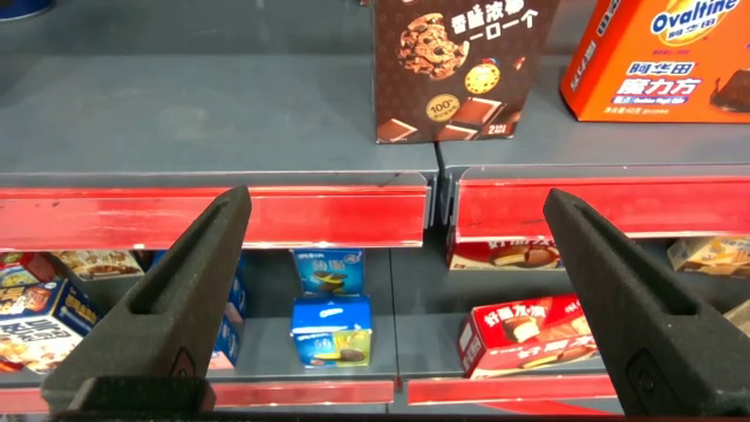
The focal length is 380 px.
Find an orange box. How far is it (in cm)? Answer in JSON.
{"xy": [660, 66], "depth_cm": 20.8}
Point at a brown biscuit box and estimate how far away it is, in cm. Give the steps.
Location: (459, 47)
Edges: (376, 71), (534, 71)
Span in pixels = 534 - 376 = 158 px
Actual span ~ 8.2 cm
Distance = focal length * actual span / span in pixels = 380 * 8.2 / 158 = 19.7 cm
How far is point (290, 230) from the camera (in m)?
0.226
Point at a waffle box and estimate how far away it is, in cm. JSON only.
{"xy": [524, 334], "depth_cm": 43.6}
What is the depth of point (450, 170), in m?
0.215
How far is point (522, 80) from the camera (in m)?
0.200
